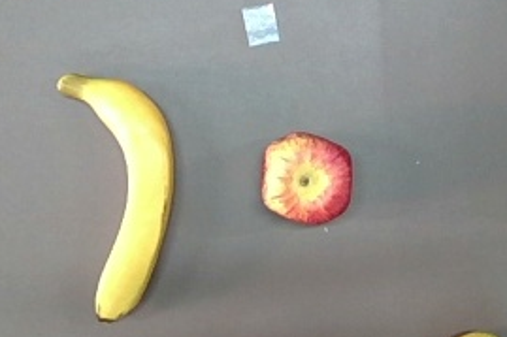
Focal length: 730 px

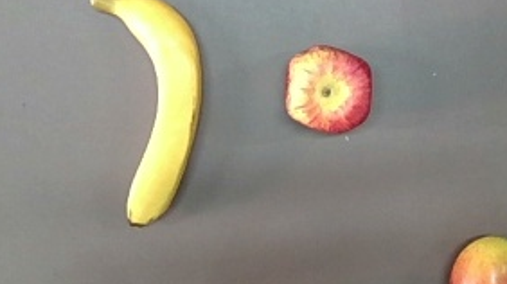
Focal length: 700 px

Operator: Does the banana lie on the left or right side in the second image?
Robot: left
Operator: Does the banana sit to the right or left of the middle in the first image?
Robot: left
